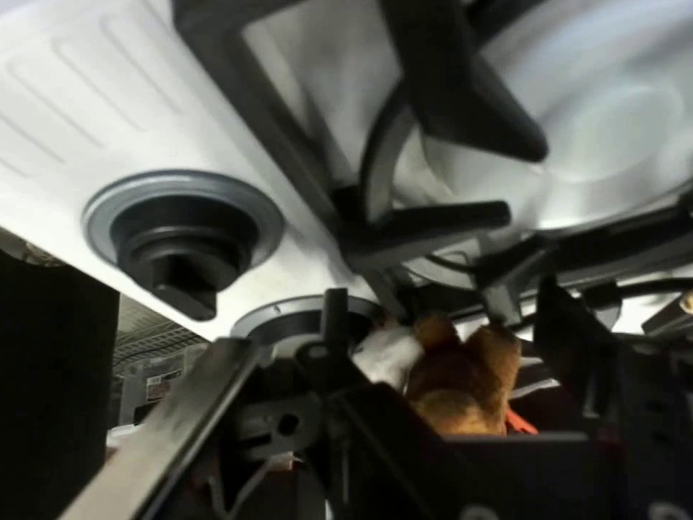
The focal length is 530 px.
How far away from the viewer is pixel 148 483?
0.08 metres

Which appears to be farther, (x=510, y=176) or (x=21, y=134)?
(x=510, y=176)

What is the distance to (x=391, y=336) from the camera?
184mm

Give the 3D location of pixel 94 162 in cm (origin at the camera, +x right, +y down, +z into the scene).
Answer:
(-5.3, -2.0, 11.3)

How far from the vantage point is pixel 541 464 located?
0.279 ft

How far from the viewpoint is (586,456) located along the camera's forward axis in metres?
0.09

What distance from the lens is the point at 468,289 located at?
0.591 feet

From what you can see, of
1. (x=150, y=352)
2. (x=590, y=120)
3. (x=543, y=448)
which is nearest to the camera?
(x=543, y=448)

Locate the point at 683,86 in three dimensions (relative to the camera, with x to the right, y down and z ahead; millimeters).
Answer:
(70, -36, 109)

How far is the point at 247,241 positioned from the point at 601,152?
0.09m

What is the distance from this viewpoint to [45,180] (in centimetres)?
11.5

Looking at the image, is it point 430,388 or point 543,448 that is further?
point 430,388

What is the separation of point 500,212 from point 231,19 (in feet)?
0.24

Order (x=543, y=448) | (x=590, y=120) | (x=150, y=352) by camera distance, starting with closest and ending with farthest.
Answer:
(x=543, y=448)
(x=590, y=120)
(x=150, y=352)

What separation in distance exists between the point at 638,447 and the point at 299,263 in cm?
10.2

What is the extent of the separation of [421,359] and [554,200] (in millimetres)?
70

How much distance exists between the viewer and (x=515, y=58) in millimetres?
97

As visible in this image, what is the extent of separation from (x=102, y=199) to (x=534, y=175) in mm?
102

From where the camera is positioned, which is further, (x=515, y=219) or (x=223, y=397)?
(x=515, y=219)

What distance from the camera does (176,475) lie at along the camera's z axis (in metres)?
0.08

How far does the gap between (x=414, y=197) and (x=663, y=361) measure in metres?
0.07

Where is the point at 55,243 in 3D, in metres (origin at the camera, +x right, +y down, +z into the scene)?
(-0.073, -0.004, 0.135)

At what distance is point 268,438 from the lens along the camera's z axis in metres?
0.11
